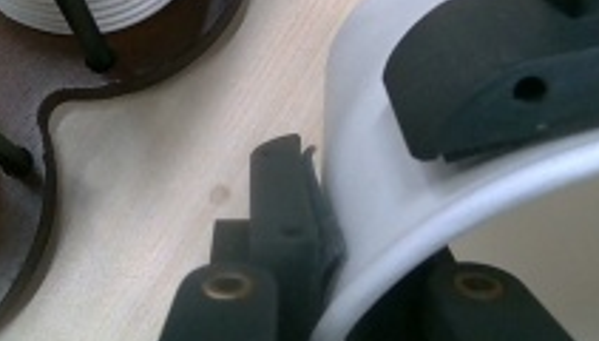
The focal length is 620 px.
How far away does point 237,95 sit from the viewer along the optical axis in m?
0.192

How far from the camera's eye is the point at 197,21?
18.3 cm

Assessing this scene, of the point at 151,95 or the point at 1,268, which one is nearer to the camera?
the point at 1,268

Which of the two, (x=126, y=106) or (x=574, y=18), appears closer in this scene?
(x=574, y=18)

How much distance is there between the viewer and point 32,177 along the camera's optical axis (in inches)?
6.62

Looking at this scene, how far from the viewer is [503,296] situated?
71 millimetres

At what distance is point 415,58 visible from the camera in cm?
7.4

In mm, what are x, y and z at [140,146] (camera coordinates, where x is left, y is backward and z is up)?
(49, -184, 7)

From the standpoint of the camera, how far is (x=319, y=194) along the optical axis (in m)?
0.090

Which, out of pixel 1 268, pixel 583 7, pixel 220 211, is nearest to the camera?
pixel 583 7

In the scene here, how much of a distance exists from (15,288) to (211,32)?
0.092 metres

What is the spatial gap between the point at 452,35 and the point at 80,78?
133 millimetres

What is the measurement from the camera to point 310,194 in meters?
0.087

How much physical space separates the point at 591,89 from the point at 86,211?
14.8cm

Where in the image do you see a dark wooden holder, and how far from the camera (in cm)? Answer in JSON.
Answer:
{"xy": [18, 86], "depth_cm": 17.2}

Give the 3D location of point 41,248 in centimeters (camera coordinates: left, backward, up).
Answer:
(7.3, -17.0, -2.2)

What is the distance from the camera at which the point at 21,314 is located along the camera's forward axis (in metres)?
0.171
